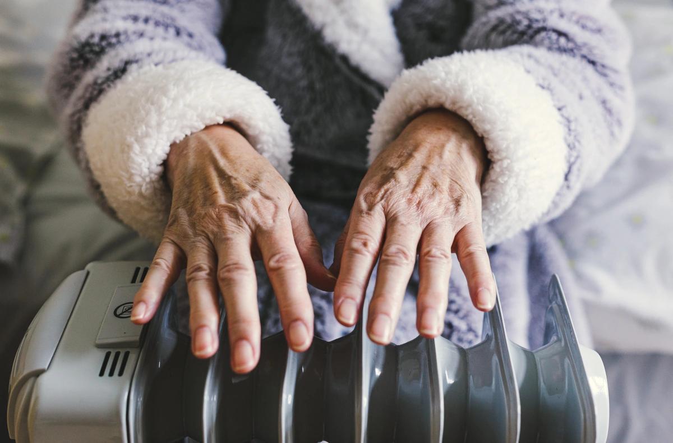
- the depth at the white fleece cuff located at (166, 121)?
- Approximately 60.8 centimetres.
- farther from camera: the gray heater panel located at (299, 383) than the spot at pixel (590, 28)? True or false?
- False.
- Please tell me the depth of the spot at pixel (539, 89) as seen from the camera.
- Approximately 63.8 centimetres.
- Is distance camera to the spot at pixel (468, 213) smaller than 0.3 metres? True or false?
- False.
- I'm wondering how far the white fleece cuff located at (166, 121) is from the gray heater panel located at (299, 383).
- Approximately 21.6 centimetres.
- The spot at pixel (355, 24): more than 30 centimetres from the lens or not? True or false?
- True.
